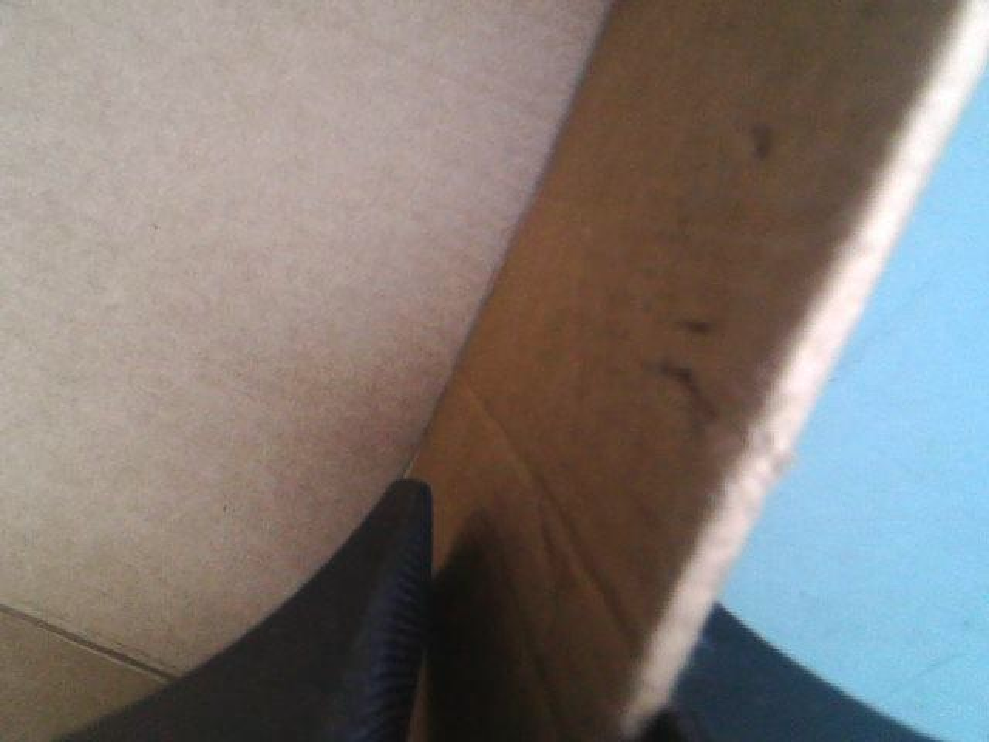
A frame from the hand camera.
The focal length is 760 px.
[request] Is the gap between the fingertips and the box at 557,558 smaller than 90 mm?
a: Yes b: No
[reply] a: Yes
